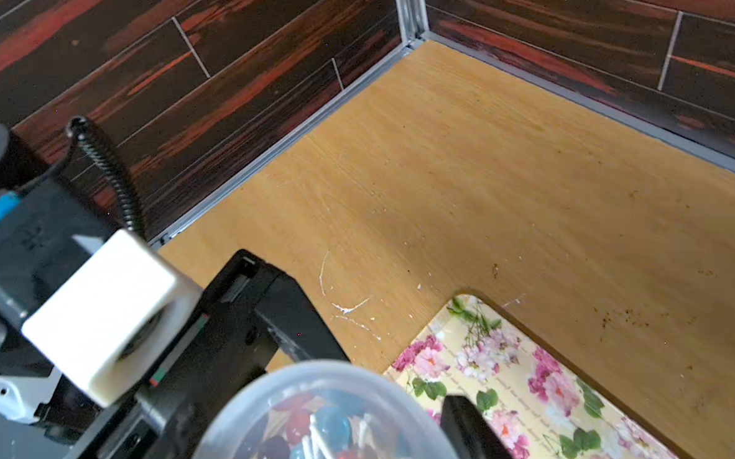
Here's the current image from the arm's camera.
If I'm looking through this camera, how far away is the surface at (582,117)? 628 millimeters
Would you say the surface at (236,335) or the surface at (377,125) is farther from the camera? the surface at (377,125)
depth of the surface at (706,83) 517 millimeters
How far is the surface at (538,37) from me, looking through this camera? 650 millimeters
Am I right that the surface at (363,263) is closer to the camera than the surface at (252,183), or not? (yes/no) yes
what's the real distance the surface at (252,183) to the surface at (538,37) 510 millimeters
